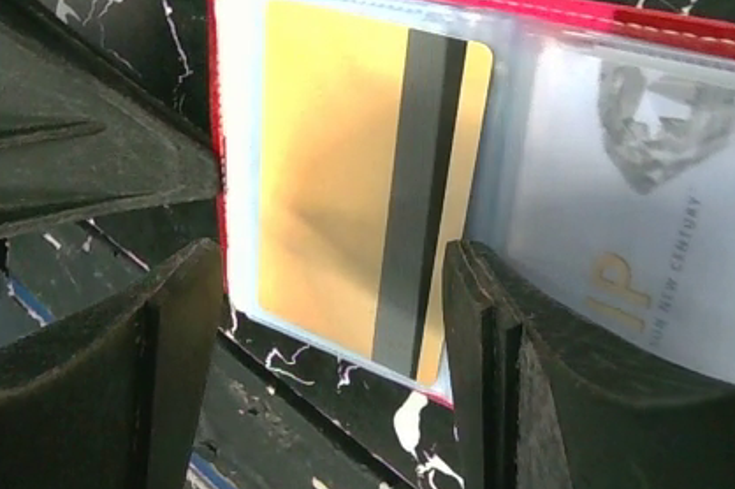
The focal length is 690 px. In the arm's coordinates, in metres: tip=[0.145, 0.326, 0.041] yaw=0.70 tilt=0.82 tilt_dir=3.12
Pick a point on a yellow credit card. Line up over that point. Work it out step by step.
Yellow credit card: pixel (373, 104)
Going straight down, the gripper lands at: (372, 228)
Error right in the image: about -0.001 m
Error up in the image: about 0.030 m
Image right, in the arm's axes = (cos(yaw), sin(yaw)) = (cos(0.70), sin(0.70)) = (0.765, 0.644)
Image up, in the arm's axes = (-sin(yaw), cos(yaw)) = (-0.644, 0.765)
Move = error right * image right + error up * image up = -0.001 * (0.765, 0.644) + 0.030 * (-0.644, 0.765) = (-0.020, 0.022) m
New position = tip + move = (0.145, 0.326) + (-0.020, 0.022) = (0.125, 0.348) m
Length of the move = sqrt((-0.020)^2 + 0.022^2) = 0.030 m
Lined up already (within 0.02 m)? 0.030 >= 0.02, so no
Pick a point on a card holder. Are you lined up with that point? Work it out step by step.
Card holder: pixel (642, 145)
Going straight down, the gripper lands at: (372, 228)
Error right in the image: about 0.055 m
Error up in the image: about 0.032 m
Image right, in the arm's axes = (cos(yaw), sin(yaw)) = (cos(0.70), sin(0.70)) = (0.765, 0.644)
Image up, in the arm's axes = (-sin(yaw), cos(yaw)) = (-0.644, 0.765)
Move = error right * image right + error up * image up = 0.055 * (0.765, 0.644) + 0.032 * (-0.644, 0.765) = (0.021, 0.060) m
New position = tip + move = (0.145, 0.326) + (0.021, 0.060) = (0.166, 0.386) m
Length of the move = sqrt(0.021^2 + 0.060^2) = 0.064 m
Lined up (within 0.02 m)? 0.064 >= 0.02, so no
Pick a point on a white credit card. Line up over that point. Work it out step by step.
White credit card: pixel (686, 211)
Going straight down, the gripper lands at: (372, 228)
Error right in the image: about 0.064 m
Error up in the image: about 0.022 m
Image right, in the arm's axes = (cos(yaw), sin(yaw)) = (cos(0.70), sin(0.70)) = (0.765, 0.644)
Image up, in the arm's axes = (-sin(yaw), cos(yaw)) = (-0.644, 0.765)
Move = error right * image right + error up * image up = 0.064 * (0.765, 0.644) + 0.022 * (-0.644, 0.765) = (0.035, 0.058) m
New position = tip + move = (0.145, 0.326) + (0.035, 0.058) = (0.180, 0.384) m
Length of the move = sqrt(0.035^2 + 0.058^2) = 0.068 m
Lined up already (within 0.02 m)? 0.068 >= 0.02, so no
